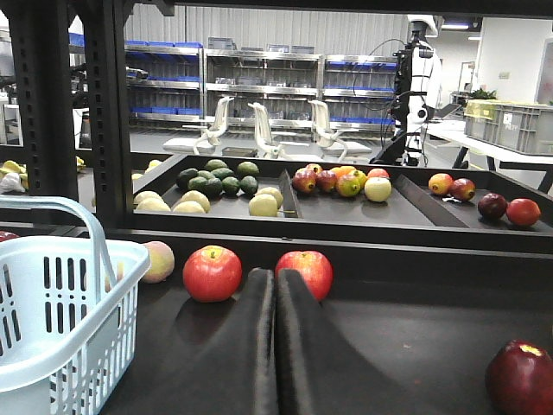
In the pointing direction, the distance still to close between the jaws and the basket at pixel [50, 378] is 17.6cm.
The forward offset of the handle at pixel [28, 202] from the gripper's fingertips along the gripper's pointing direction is 26.9cm.
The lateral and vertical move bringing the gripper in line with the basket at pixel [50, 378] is 18.0cm left and 19.5cm down.
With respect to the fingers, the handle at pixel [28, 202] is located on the left.
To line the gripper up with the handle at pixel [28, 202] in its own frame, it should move 22.3cm left and 7.8cm down.
